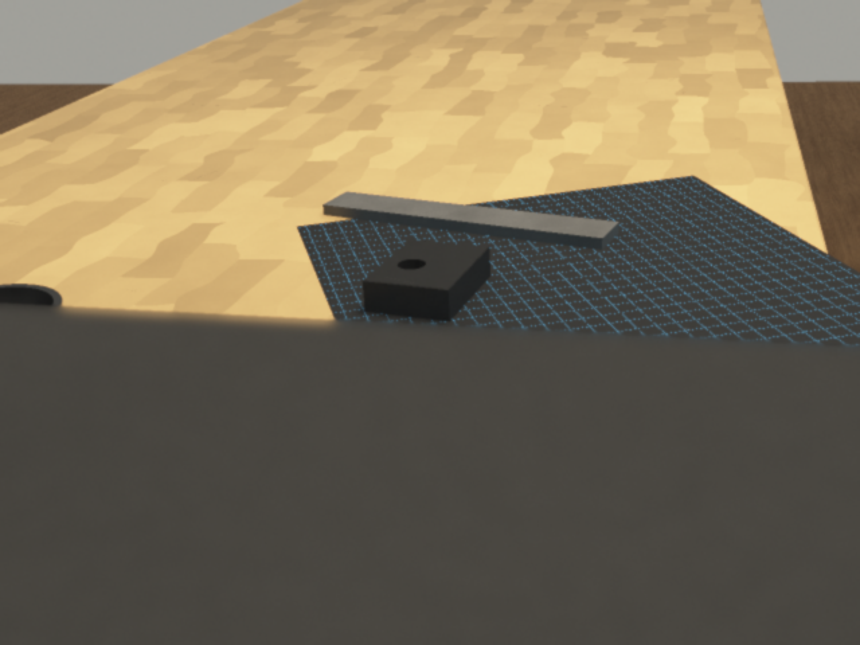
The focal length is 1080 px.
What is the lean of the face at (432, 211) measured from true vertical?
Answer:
around 88 degrees
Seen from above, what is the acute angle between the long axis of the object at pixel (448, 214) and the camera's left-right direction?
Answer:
around 28 degrees
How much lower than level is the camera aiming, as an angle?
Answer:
around 24 degrees
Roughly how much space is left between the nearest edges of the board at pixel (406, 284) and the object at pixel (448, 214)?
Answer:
around 62mm
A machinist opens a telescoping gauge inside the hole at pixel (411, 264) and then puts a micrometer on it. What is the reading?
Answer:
around 16mm
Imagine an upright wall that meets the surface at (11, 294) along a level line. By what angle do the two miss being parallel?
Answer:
around 17 degrees
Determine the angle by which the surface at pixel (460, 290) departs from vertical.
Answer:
around 1 degree
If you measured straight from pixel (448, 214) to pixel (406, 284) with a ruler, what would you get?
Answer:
around 146mm
